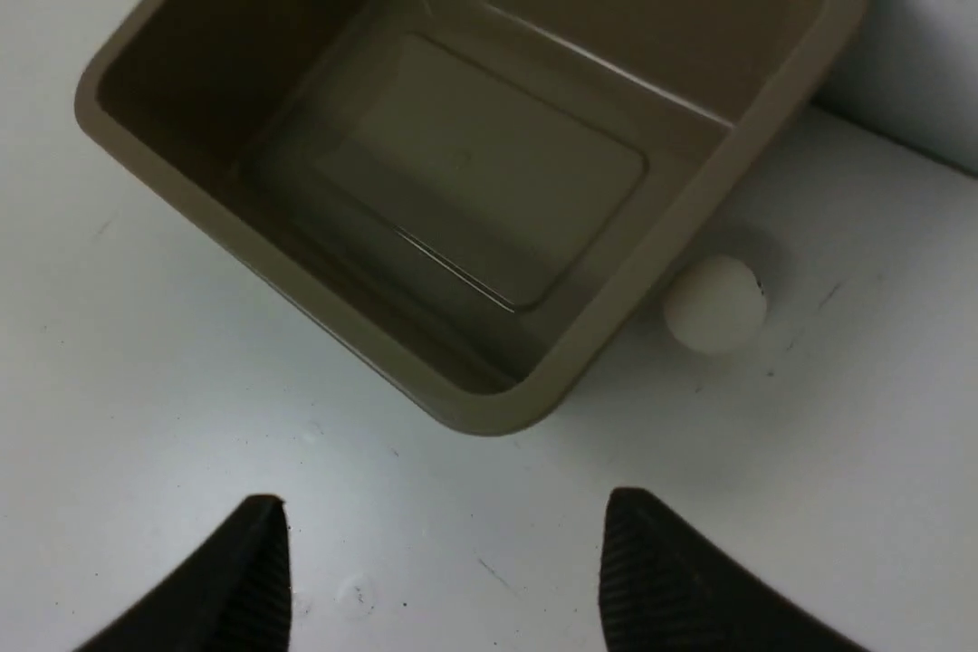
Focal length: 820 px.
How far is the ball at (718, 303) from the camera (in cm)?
32.3
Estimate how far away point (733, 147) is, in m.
0.29
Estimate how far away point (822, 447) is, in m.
0.34
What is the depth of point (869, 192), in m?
0.37
